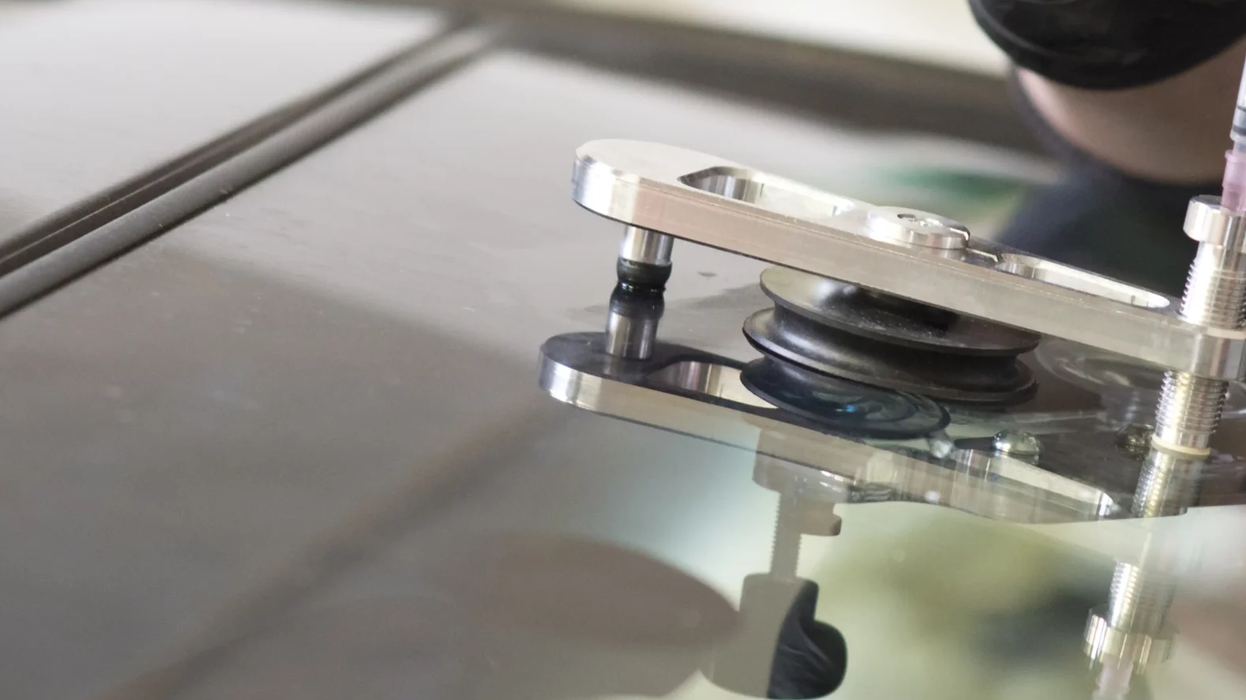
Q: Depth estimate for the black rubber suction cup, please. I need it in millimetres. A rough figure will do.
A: 449mm
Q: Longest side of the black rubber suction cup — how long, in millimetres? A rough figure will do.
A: 54mm
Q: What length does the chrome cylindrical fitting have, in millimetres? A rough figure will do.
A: 46mm
